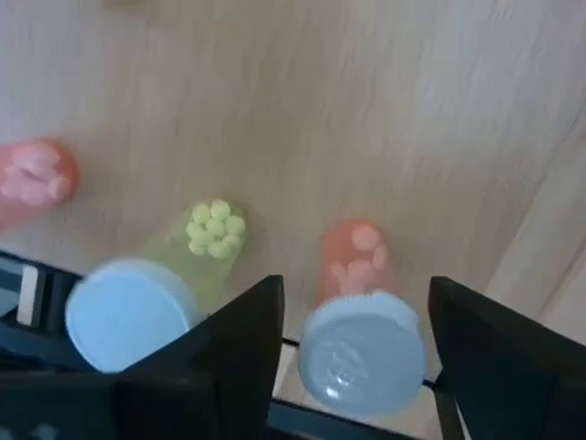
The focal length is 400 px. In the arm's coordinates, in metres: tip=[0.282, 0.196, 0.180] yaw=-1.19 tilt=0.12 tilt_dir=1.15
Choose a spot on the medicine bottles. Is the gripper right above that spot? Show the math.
Medicine bottles: pixel (354, 319)
Going straight down, the gripper lands at: (358, 292)
Offset right in the picture ≈ -0.001 m
Offset up in the picture ≈ 0.009 m (measured parallel to the ground, though from here the point appears below the landing spot)
Picture right, in the arm's axes = (cos(yaw), sin(yaw)) = (cos(-1.19), sin(-1.19)) = (0.372, -0.928)
Picture up, in the arm's axes = (-sin(yaw), cos(yaw)) = (0.928, 0.372)
Move = offset right × picture right + offset up × picture up = -0.001 × (0.372, -0.928) + 0.009 × (0.928, 0.372) = (0.008, 0.004) m
New position = tip + move = (0.282, 0.196) + (0.008, 0.004) = (0.290, 0.200) m
Length of the move = √(0.008² + 0.004²) = 0.009 m
Lined up (within 0.02 m)? 0.009 < 0.02, so yes
